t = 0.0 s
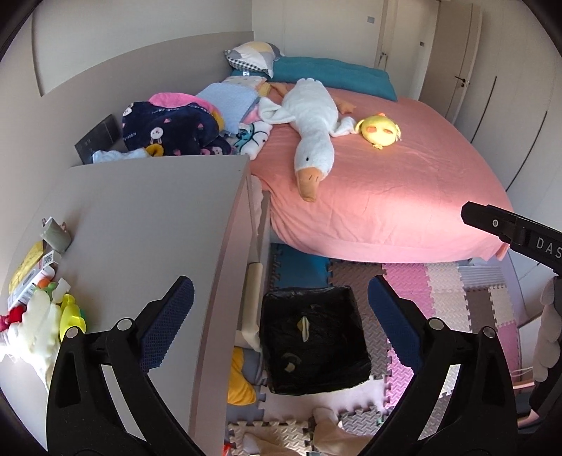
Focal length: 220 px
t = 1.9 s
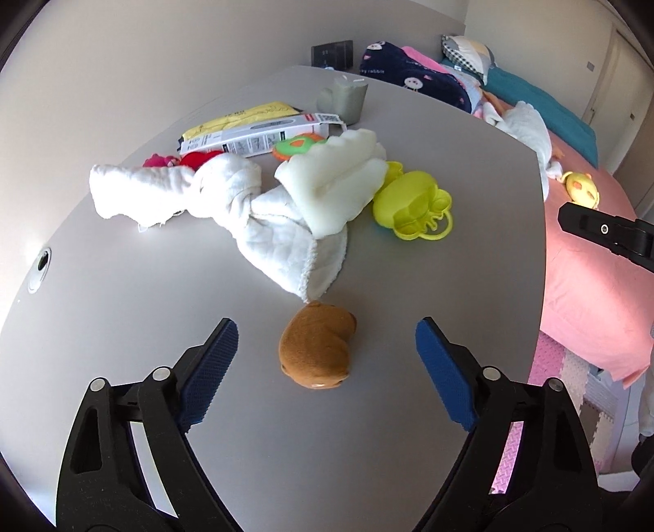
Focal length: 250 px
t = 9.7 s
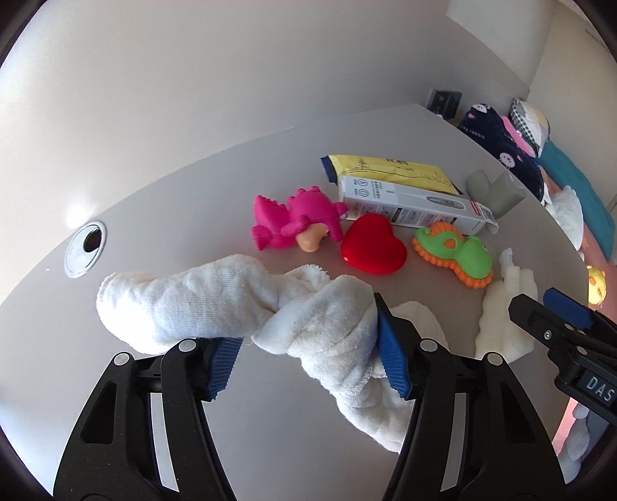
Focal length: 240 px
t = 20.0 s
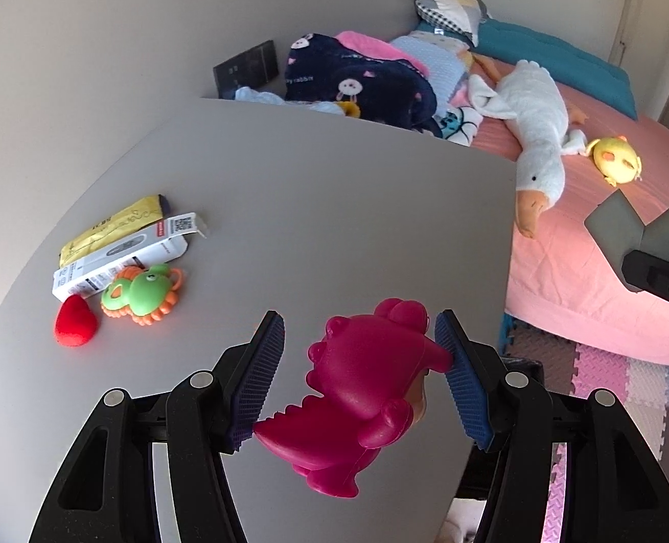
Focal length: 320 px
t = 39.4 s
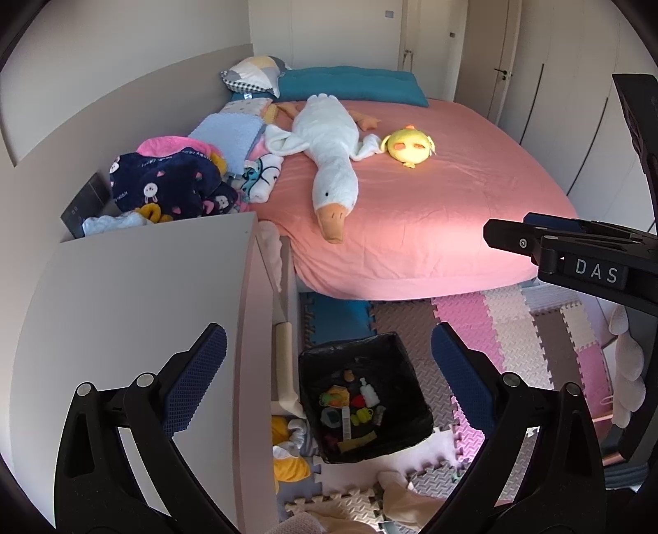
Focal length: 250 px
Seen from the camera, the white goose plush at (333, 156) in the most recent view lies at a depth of 781 mm.
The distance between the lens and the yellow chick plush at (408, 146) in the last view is 890 mm.
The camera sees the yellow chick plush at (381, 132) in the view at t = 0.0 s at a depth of 853 mm.
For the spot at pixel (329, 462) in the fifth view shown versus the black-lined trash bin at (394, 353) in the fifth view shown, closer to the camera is the spot at pixel (329, 462) in the fifth view shown.
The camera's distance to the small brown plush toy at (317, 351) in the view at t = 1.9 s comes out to 109 mm.
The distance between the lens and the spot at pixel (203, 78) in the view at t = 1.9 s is 278 mm.
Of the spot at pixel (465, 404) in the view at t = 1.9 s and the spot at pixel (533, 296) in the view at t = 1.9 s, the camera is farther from the spot at pixel (533, 296) in the view at t = 1.9 s.
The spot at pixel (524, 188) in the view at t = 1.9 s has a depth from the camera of 224 mm.
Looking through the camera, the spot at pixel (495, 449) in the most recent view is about 38 mm away.
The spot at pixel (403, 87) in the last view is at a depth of 1467 mm.
